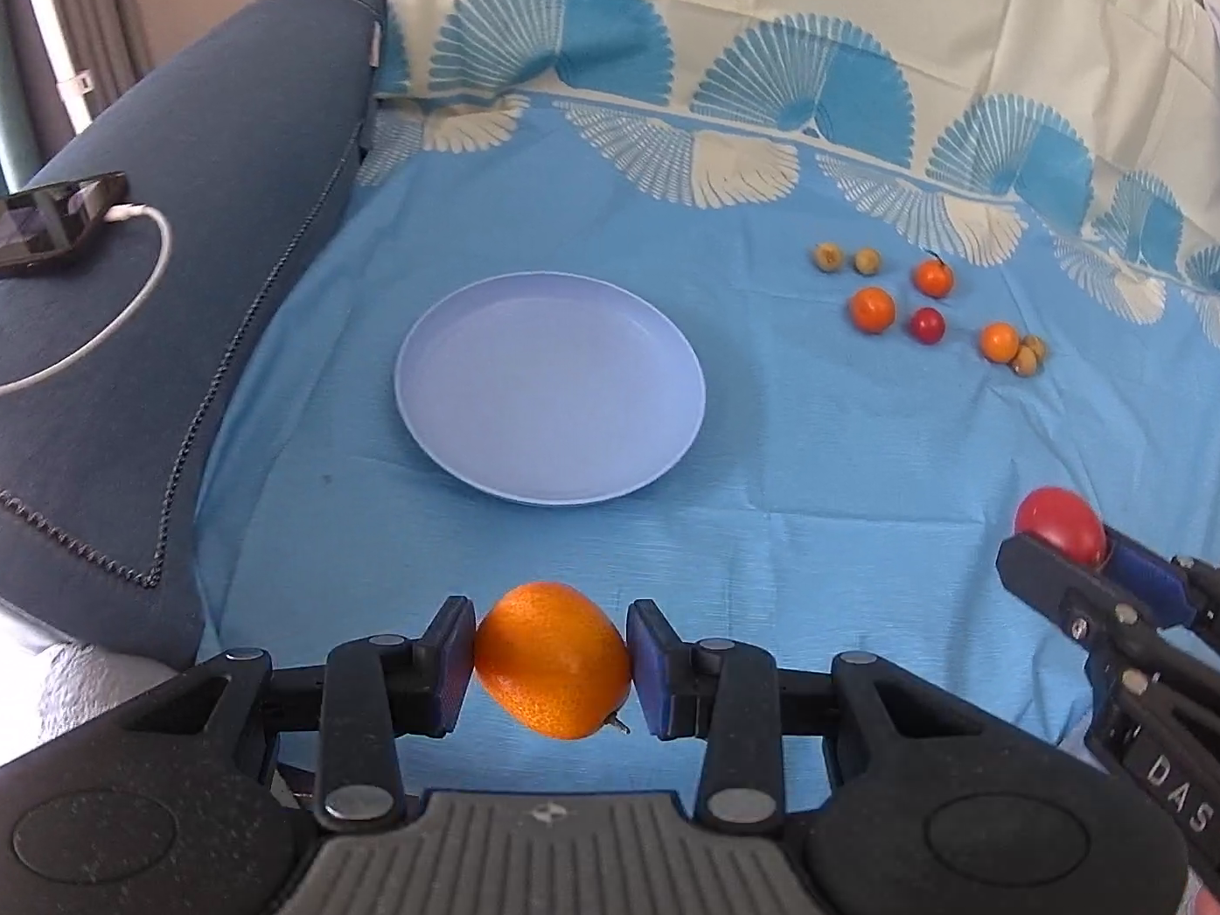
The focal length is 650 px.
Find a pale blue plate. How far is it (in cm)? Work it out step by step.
Position in the image: (434, 397)
Opposite edges: (393, 389), (706, 389)
Size in the image = 706 − 393 = 313 px
True size ≈ 19.4 cm
Distance from the camera = focal length × true size / size in the image = 650 × 19.4 / 313 = 40.3 cm
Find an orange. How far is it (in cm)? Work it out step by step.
Position in the image: (554, 660)
Opposite edges: (545, 736), (561, 583)
Size in the image = √((561 − 545)² + (736 − 583)²) = 154 px
True size ≈ 3.4 cm
Distance from the camera = focal length × true size / size in the image = 650 × 3.4 / 154 = 14.4 cm
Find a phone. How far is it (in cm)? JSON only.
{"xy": [18, 231], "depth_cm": 25.1}
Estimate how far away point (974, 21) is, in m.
0.498
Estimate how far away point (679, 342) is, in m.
0.428
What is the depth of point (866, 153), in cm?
63.0
